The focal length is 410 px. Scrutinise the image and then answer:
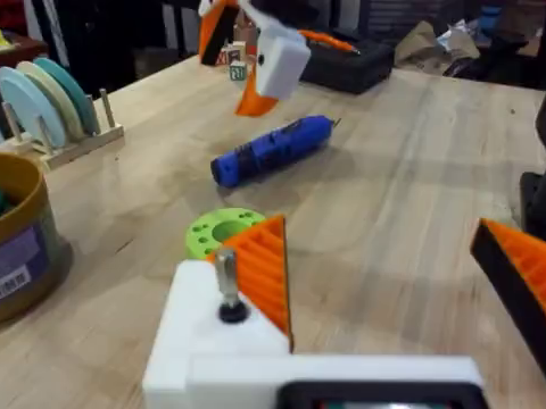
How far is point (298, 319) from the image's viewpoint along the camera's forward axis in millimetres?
353

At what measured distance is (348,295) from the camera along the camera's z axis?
37.5 centimetres

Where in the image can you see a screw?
[226, 283]

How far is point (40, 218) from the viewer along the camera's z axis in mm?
340

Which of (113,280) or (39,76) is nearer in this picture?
(113,280)

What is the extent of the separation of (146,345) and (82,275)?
0.365 ft

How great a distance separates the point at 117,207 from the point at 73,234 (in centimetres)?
5.9

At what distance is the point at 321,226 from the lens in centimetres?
45.7

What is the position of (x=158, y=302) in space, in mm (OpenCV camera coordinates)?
(-101, 87, 368)

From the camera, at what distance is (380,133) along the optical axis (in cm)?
65.2

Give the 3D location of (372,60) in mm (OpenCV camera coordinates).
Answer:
(191, -275, 792)

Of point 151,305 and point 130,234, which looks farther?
point 130,234

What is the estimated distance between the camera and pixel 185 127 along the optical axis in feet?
2.179

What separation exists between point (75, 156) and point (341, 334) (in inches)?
17.44

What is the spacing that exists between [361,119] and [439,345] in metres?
0.445

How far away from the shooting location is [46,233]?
0.354 meters

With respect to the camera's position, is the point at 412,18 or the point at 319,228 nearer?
the point at 319,228

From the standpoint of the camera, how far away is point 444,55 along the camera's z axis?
1.544 meters
